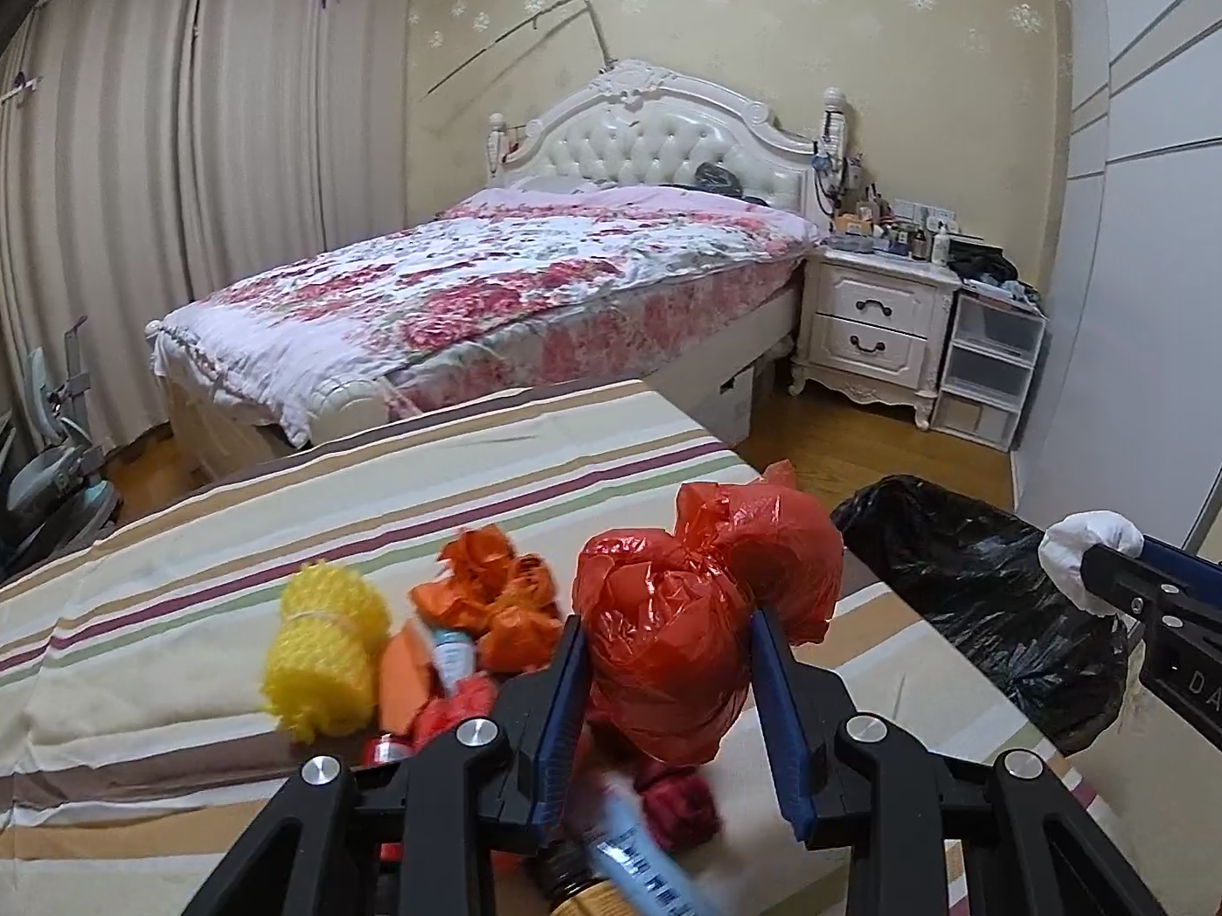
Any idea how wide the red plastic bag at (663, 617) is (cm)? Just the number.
3.1
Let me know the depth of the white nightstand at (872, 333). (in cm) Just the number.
168.0
